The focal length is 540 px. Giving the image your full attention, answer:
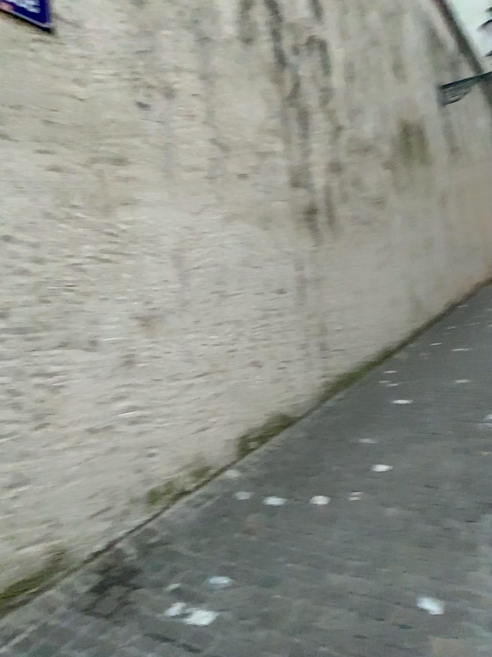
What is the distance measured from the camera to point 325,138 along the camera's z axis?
4867 millimetres

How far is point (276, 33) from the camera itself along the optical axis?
4285mm

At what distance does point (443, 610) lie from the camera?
204cm

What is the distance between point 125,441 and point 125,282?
801mm

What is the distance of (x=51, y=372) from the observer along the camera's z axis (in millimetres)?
2381

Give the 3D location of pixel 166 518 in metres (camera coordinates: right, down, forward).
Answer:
(-0.41, 1.02, 2.83)

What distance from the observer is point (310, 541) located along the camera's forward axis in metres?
2.56

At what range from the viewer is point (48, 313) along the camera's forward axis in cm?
240

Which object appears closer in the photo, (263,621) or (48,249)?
(263,621)

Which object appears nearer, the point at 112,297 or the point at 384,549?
the point at 384,549

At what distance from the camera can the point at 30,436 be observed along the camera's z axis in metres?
2.27

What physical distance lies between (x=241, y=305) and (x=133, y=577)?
5.94 ft

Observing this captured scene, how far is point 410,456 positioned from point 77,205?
8.05 ft

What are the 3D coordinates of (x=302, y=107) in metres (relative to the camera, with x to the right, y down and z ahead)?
(0.48, -1.78, 4.54)

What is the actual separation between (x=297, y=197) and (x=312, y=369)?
1.39m

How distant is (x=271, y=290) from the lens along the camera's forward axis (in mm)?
3959

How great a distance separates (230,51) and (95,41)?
1283 millimetres

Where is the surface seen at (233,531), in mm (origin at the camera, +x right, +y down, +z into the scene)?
(-58, 1034, 2688)

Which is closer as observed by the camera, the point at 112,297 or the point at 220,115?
the point at 112,297

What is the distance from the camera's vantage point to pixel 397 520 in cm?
268

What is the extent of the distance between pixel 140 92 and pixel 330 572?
259 cm

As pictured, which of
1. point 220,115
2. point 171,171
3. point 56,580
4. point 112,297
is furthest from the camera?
point 220,115

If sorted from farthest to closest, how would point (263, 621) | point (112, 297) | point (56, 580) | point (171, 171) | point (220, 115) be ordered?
point (220, 115) > point (171, 171) > point (112, 297) > point (56, 580) > point (263, 621)
